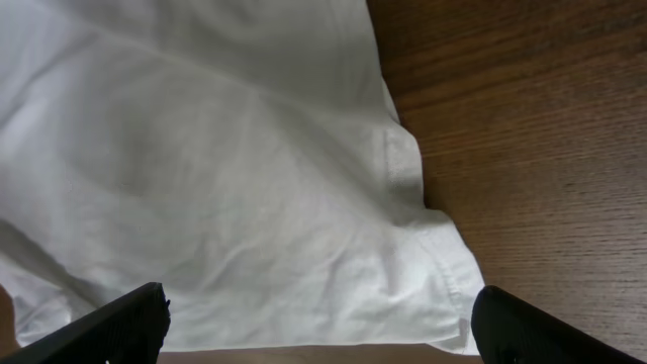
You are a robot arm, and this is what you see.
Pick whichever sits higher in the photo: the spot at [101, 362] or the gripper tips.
The gripper tips
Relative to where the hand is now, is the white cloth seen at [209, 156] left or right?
left
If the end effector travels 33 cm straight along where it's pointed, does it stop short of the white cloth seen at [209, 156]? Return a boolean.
False
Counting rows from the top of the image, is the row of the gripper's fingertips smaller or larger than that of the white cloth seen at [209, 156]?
Larger
